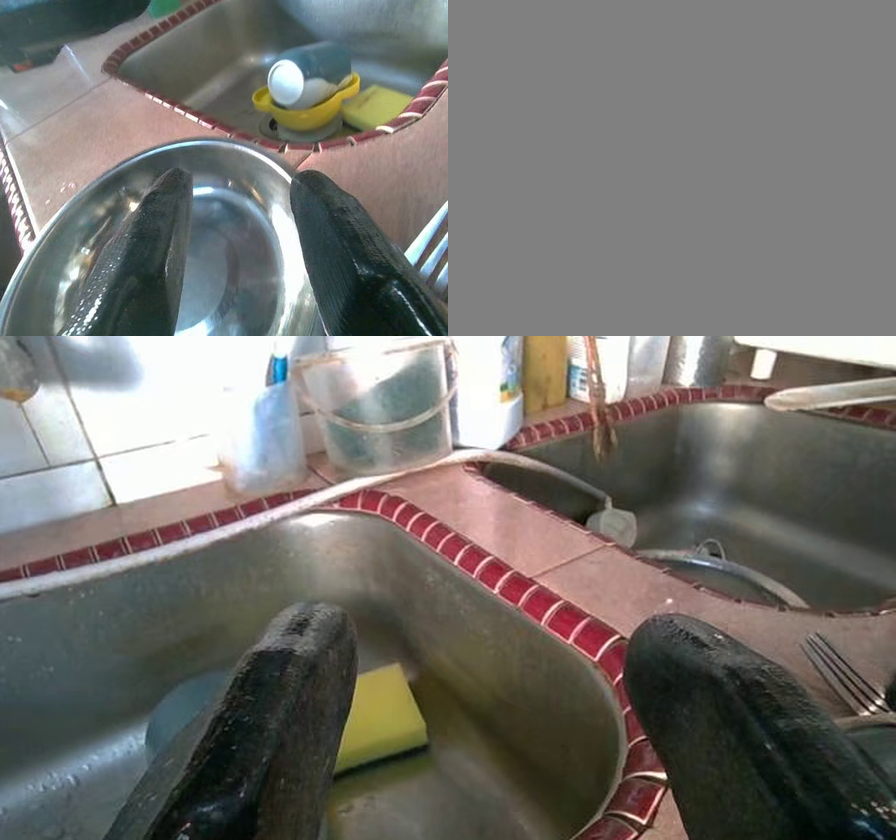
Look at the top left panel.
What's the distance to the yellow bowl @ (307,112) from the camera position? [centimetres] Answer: Somewhere near 37.1 cm.
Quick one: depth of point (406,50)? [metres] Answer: 0.388 m, roughly.
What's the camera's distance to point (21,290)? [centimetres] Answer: Looks like 13.5 cm.
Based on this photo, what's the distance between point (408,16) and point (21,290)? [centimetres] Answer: It's about 47.7 cm.
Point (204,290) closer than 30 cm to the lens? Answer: yes
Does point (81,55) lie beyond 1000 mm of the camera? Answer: no
